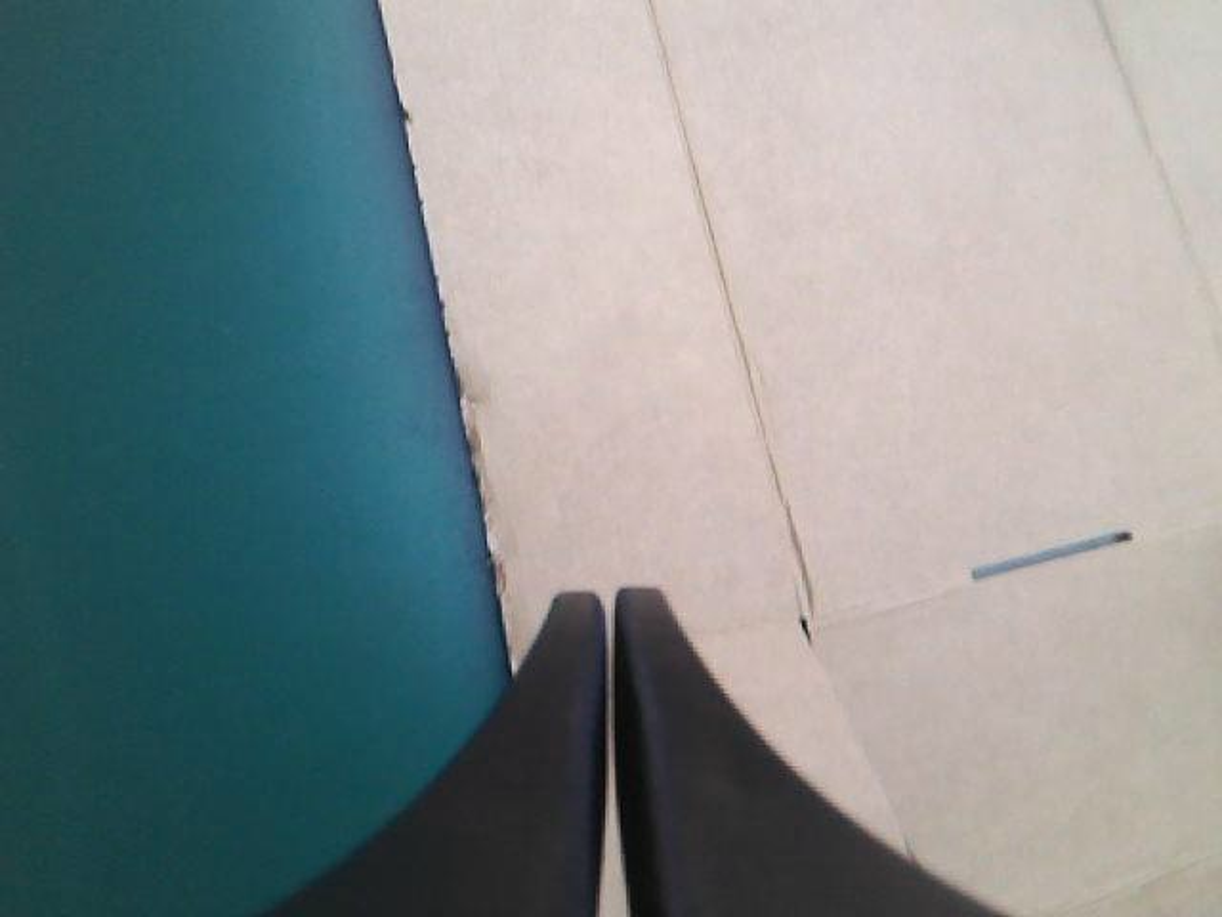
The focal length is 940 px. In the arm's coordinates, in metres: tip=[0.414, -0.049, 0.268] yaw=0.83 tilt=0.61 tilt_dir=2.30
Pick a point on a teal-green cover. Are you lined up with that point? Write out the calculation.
Teal-green cover: pixel (252, 644)
Spot straight below the gripper: (570, 650)
Gap right in the image ≈ -0.100 m
Gap up in the image ≈ 0.004 m
Image right, in the arm's axes = (cos(yaw), sin(yaw)) = (cos(0.83), sin(0.83)) = (0.675, 0.738)
Image up, in the arm's axes = (-sin(yaw), cos(yaw)) = (-0.738, 0.675)
Move = gap right × image right + gap up × image up = -0.100 × (0.675, 0.738) + 0.004 × (-0.738, 0.675) = (-0.070, -0.071) m
New position = tip + move = (0.414, -0.049) + (-0.070, -0.071) = (0.344, -0.120) m
Length of the move = √((-0.070)² + (-0.071)²) = 0.100 m
Lined up (within 0.02 m)? 0.100 ≥ 0.02, so no
